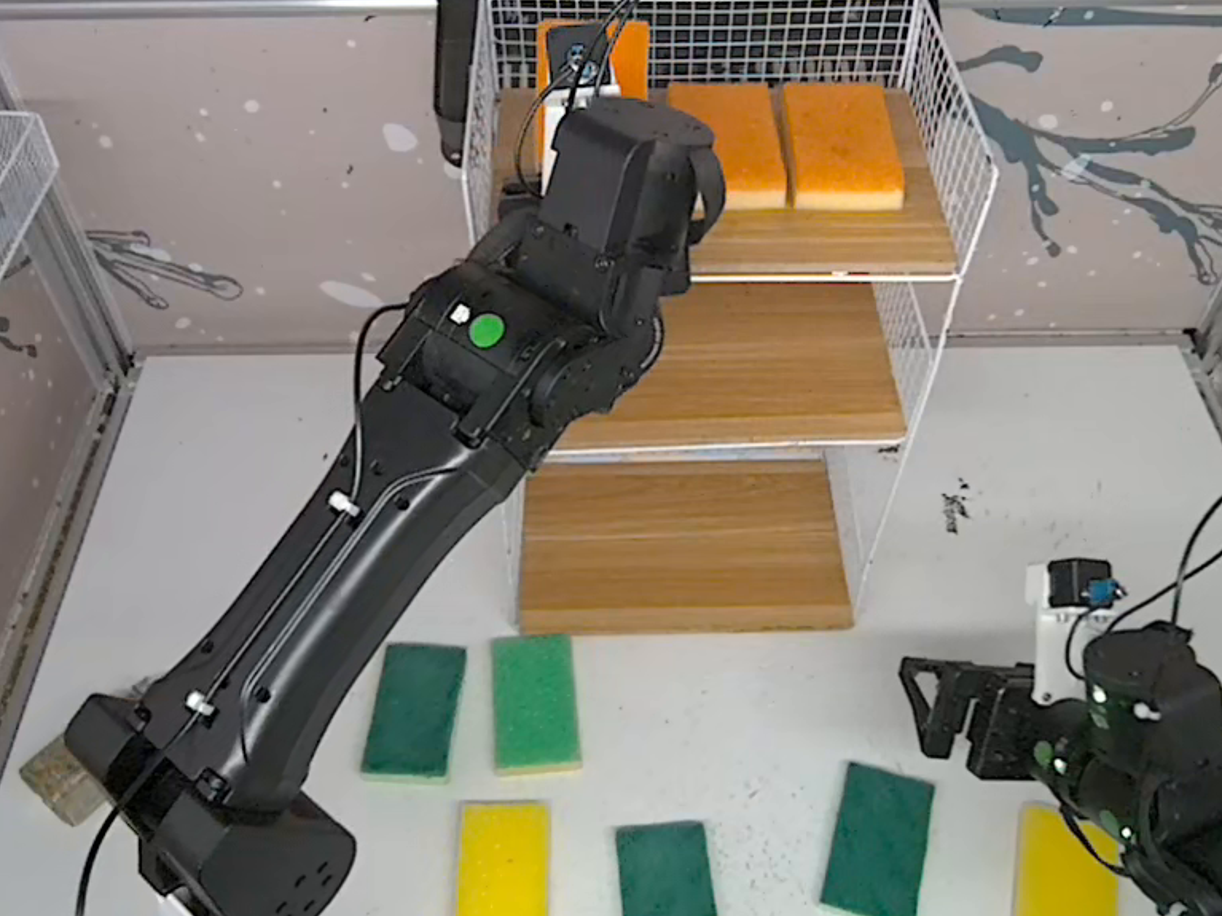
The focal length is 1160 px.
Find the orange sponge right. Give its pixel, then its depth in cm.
(843, 152), 74.5 cm
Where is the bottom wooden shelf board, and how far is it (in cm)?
(607, 548), 105.9 cm
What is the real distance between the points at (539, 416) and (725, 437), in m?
0.368
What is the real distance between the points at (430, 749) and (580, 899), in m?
0.166
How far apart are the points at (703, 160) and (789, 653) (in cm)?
59.1
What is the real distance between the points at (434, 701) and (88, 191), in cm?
60.1
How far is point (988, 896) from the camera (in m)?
0.863
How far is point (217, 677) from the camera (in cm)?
46.5
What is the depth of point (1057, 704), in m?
0.722
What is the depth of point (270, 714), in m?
0.458
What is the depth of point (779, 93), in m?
0.791
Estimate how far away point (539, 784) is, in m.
0.925
